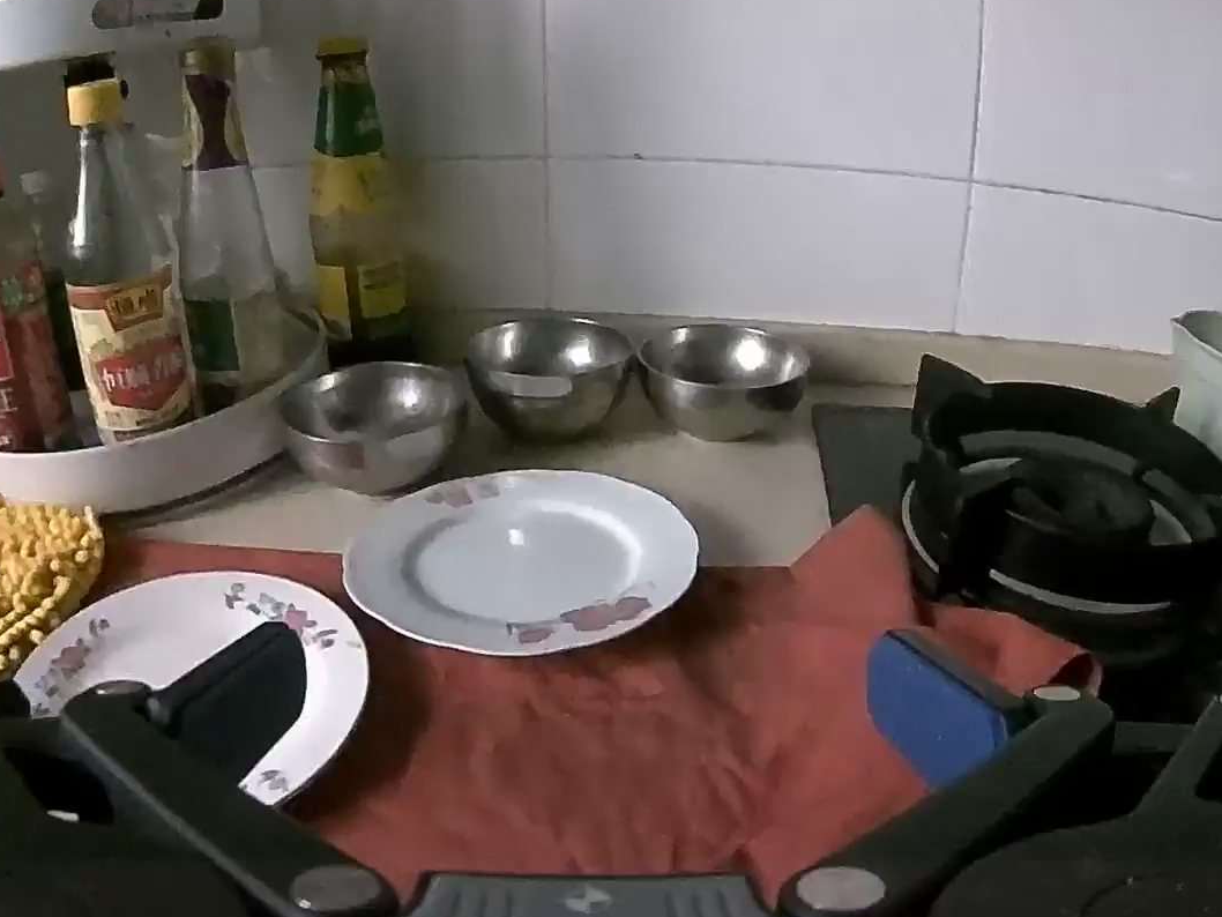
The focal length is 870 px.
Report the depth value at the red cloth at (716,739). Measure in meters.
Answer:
approx. 0.328 m
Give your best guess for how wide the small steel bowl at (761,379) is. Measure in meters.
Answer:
approx. 0.104 m
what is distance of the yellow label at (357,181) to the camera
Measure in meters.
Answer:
approx. 0.583 m
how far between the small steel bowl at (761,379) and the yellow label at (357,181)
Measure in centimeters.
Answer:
approx. 31.6 cm
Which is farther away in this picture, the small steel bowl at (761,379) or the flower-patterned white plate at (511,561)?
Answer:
the small steel bowl
